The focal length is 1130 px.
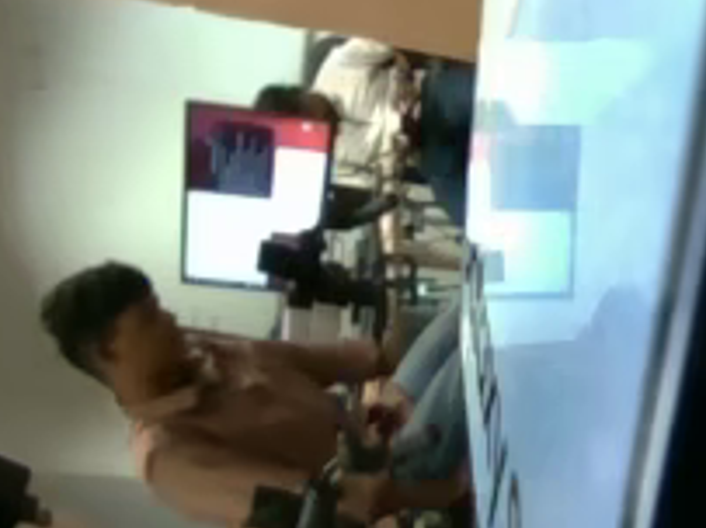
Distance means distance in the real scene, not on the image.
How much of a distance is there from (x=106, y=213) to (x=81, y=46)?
0.518 metres

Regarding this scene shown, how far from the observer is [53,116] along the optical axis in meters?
3.813

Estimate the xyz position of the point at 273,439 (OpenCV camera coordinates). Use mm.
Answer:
(-126, 295, 1917)

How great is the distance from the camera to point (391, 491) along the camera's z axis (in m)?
1.857

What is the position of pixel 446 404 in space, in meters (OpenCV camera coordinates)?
(0.166, 0.244, 1.942)

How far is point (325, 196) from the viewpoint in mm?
2781

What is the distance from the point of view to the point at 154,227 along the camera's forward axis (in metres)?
3.843

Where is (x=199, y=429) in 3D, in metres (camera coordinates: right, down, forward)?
(-0.243, 0.275, 1.912)

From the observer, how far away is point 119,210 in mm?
3844

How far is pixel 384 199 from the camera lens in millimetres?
2694

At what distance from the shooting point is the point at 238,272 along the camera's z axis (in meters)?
2.845

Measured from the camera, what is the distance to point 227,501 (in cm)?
188.0

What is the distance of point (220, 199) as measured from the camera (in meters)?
2.807
